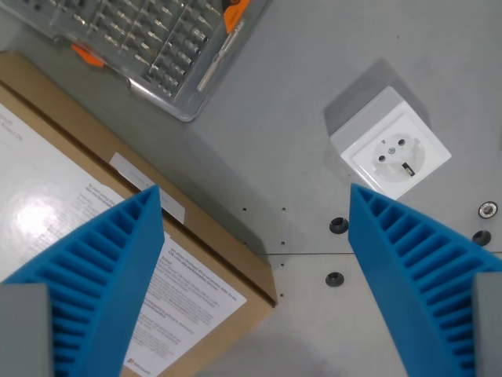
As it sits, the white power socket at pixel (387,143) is 4.9 cm tall.
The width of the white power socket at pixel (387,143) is 6.0 cm.
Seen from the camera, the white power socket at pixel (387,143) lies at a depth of 36.2 cm.
